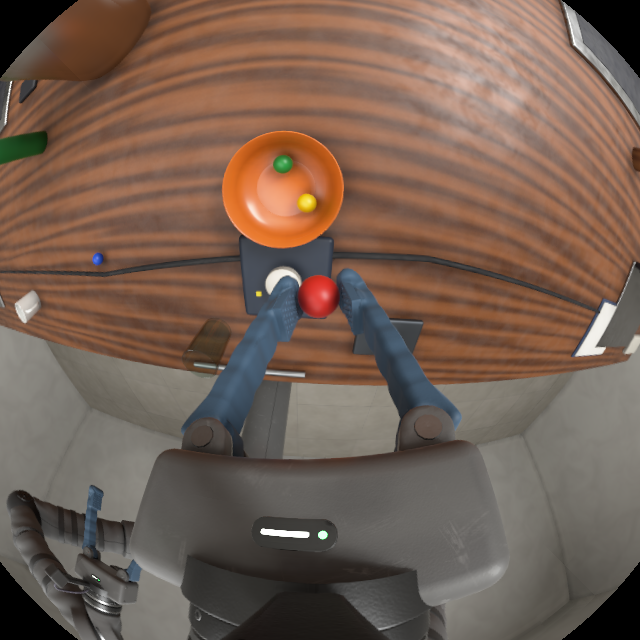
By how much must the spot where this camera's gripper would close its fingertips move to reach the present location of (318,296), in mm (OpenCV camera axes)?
(-1, 5, -24)

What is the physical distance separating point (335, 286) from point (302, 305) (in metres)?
0.025

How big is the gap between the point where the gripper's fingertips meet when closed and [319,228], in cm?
19.3

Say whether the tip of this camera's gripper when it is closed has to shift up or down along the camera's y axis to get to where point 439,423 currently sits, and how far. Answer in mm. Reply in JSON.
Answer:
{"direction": "down", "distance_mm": 52}

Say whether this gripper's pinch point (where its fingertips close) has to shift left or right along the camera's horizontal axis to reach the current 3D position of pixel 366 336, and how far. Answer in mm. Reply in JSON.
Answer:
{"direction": "right", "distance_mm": 26}

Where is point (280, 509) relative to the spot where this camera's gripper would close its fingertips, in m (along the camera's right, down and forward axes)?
(-0.009, 0.063, -0.133)

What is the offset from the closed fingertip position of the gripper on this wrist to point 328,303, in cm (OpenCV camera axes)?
(0.6, 1.0, -2.2)

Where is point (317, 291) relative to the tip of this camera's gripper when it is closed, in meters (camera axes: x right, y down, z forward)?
(-0.001, 0.002, -0.024)

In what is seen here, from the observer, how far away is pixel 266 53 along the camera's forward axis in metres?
0.199

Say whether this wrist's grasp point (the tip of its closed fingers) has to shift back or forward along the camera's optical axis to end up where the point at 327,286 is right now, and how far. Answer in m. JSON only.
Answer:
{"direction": "back", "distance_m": 0.022}

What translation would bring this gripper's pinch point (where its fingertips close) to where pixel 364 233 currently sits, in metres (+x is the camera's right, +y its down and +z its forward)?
(0.074, -0.123, 0.202)

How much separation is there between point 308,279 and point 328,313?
2.6 centimetres

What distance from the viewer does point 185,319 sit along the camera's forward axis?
0.483 metres

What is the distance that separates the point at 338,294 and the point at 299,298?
2.6cm

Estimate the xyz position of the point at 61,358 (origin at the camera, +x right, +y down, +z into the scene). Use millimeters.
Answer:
(-3338, 497, 1798)

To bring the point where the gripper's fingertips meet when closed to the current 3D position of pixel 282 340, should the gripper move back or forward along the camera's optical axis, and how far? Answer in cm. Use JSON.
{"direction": "back", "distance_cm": 2.3}

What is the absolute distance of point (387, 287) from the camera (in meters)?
0.434

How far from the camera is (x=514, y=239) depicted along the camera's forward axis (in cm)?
35.8

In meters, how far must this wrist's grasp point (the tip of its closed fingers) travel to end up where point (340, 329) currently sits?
0.320

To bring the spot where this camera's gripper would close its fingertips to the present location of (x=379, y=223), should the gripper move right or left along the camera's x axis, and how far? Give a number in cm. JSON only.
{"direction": "right", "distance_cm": 9.8}
